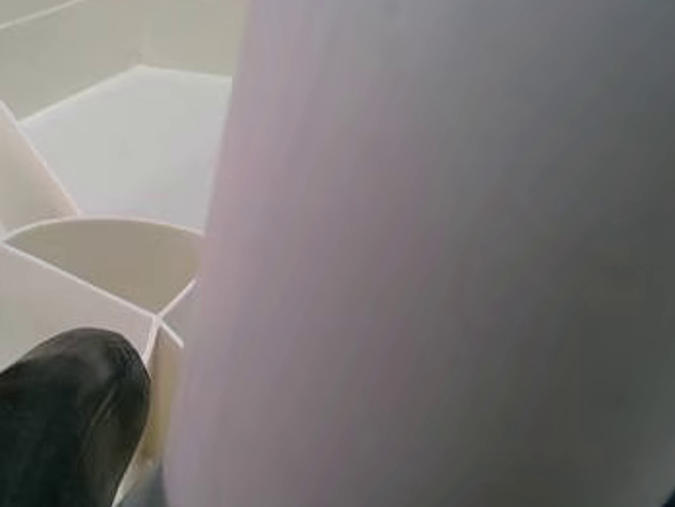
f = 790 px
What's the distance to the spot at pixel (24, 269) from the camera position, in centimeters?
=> 12.3 cm
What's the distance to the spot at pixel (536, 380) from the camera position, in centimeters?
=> 5.5 cm
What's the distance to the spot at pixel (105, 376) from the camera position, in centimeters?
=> 7.4 cm
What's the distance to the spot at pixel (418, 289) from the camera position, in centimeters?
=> 5.2 cm
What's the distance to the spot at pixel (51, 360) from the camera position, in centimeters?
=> 7.4 cm
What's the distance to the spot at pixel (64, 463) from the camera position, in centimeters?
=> 6.1 cm
